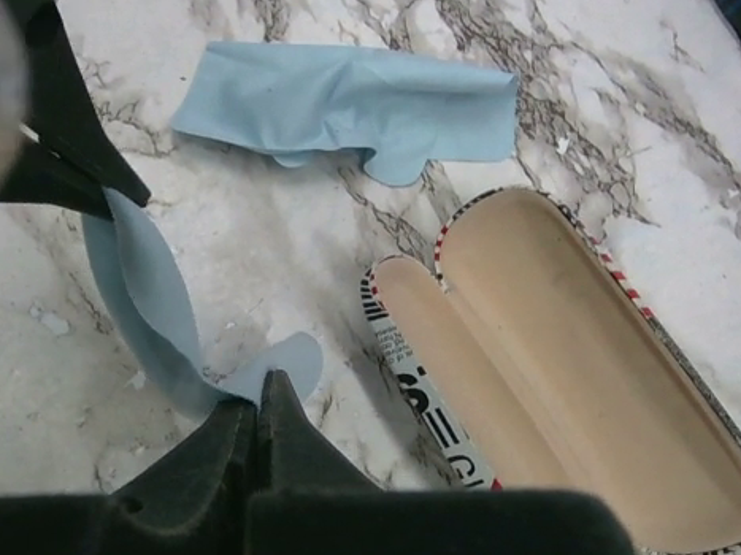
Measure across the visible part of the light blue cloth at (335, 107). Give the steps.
Physical size ≈ 15.2 cm
Endpoints: (192, 81), (512, 140)
Apparent size = √((512 − 192)² + (140 − 81)²) = 325 px
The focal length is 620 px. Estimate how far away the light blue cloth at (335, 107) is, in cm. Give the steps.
Distance from the camera = focal length × physical size / apparent size = 620 × 15.2 / 325 = 29.0 cm
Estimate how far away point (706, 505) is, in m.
0.24
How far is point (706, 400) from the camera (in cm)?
21.9
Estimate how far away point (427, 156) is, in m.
0.29
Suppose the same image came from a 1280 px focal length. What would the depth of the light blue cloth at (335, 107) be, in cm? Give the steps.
Distance from the camera = focal length × physical size / apparent size = 1280 × 15.2 / 325 = 59.9 cm
